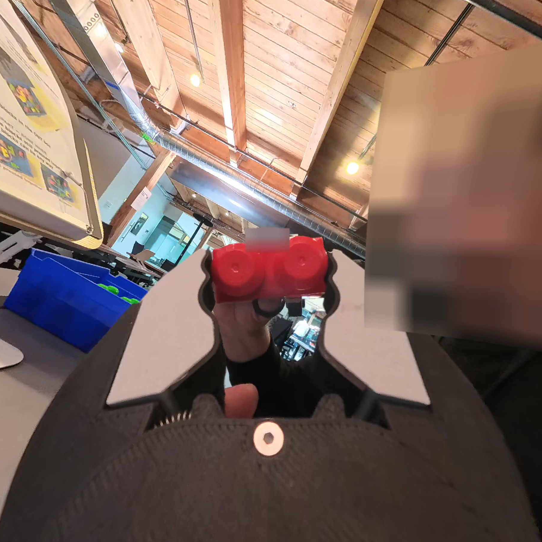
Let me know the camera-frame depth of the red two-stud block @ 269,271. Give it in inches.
Around 5 inches.
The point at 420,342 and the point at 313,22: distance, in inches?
Around 124 inches.
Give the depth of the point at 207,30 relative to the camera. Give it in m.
Around 2.77 metres.
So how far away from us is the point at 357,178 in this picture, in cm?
Around 366 centimetres.
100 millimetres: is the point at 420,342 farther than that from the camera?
No.
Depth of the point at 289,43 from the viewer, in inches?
Around 97 inches.
